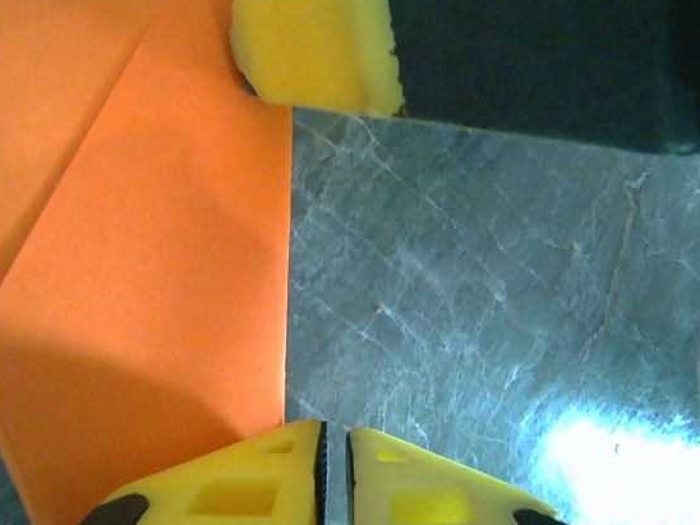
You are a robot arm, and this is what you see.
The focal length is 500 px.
How much distance separates the camera from the surface at column 355, row 119? A rough figure will do.
11 cm
How far does the surface at column 641, row 427 lie from the point of view of this shot? A rough figure will do.
17 cm
depth from camera for the surface at column 694, row 404
A rough figure will do.
18 cm
How far off is the surface at column 105, row 33 from the surface at column 222, row 259? A rough figure will do.
4 cm
Of the surface at column 592, row 377 and the surface at column 105, row 33, which one is farther from the camera?
the surface at column 592, row 377
What's the range from the camera to the surface at column 222, row 259? A rough figure will do.
9 cm
Find the distance between the surface at column 24, row 441 and the camera. A rough figure will do.
7 cm
